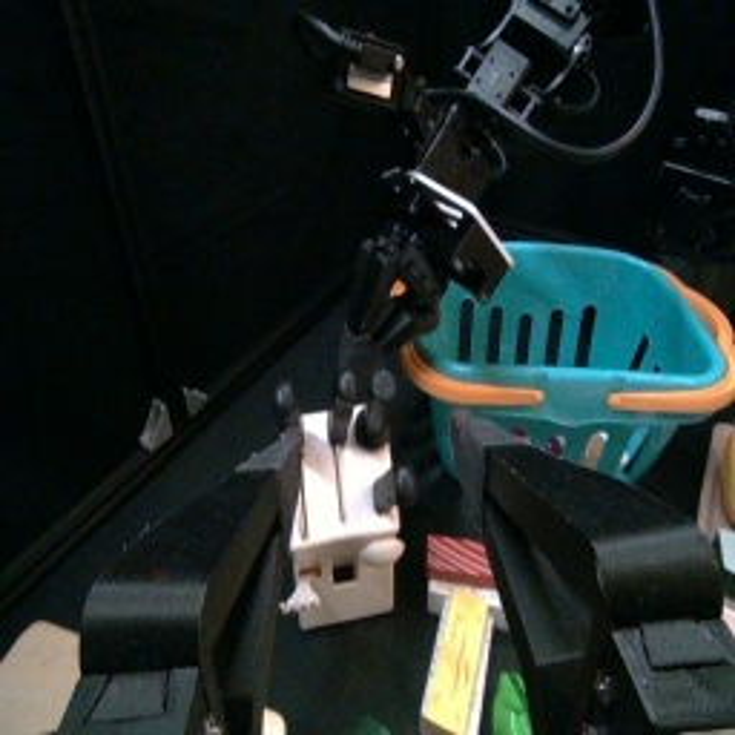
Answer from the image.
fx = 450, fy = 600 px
Query: distance from camera to the point at (x=81, y=213)? Round it. Use a full sentence.
Result: The camera is separated from the point at (x=81, y=213) by 36 centimetres.
Query: How much depth separates the point at (x=366, y=696) from the point at (x=231, y=41)? Round it. Use a full sentence.
Result: From the viewpoint, the point at (x=231, y=41) is farther than the point at (x=366, y=696) by approximately 13 centimetres.
Query: What's the range from the camera to the point at (x=159, y=228)? Round it. Use a full sentence.
Result: The camera's distance to the point at (x=159, y=228) comes out to 42 centimetres.
